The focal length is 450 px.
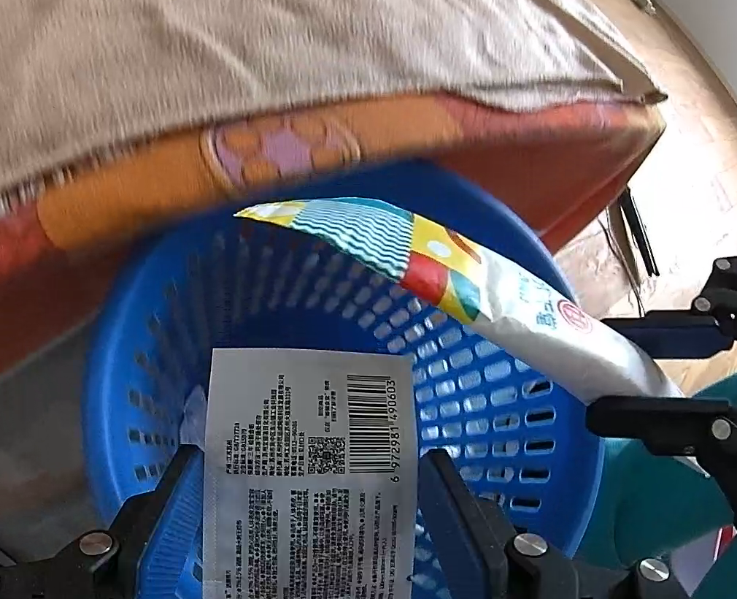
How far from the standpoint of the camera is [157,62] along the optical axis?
12.9 cm

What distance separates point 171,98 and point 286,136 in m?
0.041

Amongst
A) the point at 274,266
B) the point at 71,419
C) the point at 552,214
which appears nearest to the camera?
the point at 274,266

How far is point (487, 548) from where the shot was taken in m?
0.074

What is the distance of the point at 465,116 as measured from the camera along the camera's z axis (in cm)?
18.4

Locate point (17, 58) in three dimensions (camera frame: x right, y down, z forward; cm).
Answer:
(-12.0, -9.2, 10.7)

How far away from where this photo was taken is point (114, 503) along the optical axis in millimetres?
127

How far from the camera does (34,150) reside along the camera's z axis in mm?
105

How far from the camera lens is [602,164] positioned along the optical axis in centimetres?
34.1

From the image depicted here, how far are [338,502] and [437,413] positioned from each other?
0.845ft

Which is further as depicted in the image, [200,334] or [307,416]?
[200,334]

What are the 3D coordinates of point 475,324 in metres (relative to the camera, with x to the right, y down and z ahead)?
(0.028, 0.006, 0.114)

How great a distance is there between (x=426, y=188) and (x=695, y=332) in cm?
14.9

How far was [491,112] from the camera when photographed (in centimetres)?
19.4

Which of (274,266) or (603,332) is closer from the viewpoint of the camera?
(603,332)

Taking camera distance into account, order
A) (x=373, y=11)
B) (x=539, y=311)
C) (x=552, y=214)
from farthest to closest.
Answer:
(x=552, y=214)
(x=373, y=11)
(x=539, y=311)

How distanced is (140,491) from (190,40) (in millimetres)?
179

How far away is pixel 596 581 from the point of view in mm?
66

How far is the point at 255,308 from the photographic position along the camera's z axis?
345 millimetres

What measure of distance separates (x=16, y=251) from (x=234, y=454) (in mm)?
86

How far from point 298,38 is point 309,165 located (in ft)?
0.201

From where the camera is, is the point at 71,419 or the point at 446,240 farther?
the point at 71,419

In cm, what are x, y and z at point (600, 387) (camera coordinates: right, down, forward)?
(7.4, 2.5, 12.6)
